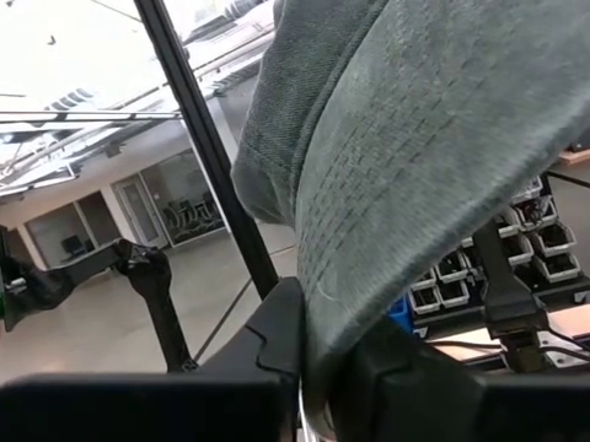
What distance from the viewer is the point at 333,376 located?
3.02 inches

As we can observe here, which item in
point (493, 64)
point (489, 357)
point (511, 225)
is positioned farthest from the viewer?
point (511, 225)

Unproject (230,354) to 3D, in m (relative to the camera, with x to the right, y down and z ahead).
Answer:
(-0.010, 0.021, 0.062)

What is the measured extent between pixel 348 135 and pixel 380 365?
1.99 inches

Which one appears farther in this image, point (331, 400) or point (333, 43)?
point (333, 43)

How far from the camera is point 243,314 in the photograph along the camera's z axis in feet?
12.37

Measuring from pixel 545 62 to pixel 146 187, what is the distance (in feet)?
19.06

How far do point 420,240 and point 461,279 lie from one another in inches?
95.19

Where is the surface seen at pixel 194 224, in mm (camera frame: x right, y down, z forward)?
(-1454, 45, 5665)

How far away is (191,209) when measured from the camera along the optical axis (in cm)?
562.9

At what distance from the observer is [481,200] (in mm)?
65

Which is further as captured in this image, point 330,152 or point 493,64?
point 330,152

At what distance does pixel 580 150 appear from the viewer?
203.3 centimetres

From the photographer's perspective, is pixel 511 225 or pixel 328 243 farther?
pixel 511 225

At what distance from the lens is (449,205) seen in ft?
0.23

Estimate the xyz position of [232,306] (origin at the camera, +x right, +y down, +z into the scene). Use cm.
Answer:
(-64.5, 88.1, 406.1)

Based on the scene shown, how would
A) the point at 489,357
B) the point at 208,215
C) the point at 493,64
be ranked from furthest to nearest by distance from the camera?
1. the point at 208,215
2. the point at 489,357
3. the point at 493,64

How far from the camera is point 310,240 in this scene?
3.76 inches

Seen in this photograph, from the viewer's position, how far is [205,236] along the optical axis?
5.73 metres

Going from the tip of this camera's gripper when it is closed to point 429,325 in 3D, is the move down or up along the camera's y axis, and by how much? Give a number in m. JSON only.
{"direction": "down", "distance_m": 0.582}

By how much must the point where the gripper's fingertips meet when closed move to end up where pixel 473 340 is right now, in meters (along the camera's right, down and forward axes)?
(0.354, 0.220, 0.708)

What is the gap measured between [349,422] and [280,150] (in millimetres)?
75

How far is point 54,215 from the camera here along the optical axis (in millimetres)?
5179

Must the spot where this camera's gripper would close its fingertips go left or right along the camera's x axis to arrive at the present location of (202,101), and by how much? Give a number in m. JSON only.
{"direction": "left", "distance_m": 0.155}

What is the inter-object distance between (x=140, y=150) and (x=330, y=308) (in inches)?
227.72

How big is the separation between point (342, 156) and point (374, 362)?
0.151 feet

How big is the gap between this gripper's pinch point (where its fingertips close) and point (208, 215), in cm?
572.2
